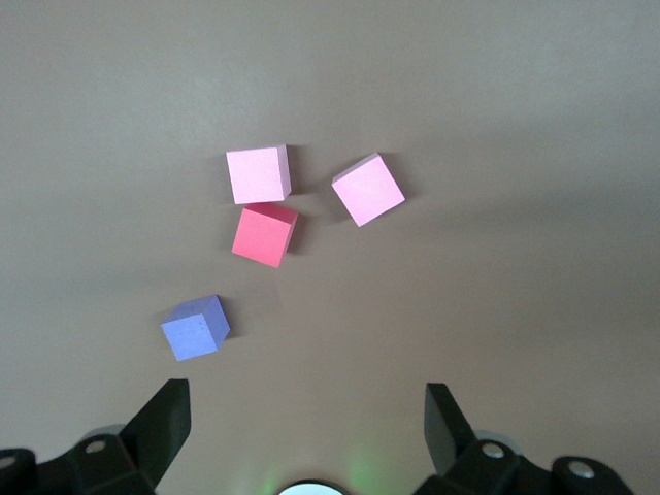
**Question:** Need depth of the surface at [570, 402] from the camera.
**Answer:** 60.2 centimeters

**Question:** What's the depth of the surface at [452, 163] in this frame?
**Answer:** 50.1 centimeters

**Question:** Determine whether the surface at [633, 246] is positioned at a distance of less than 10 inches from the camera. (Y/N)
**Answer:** N

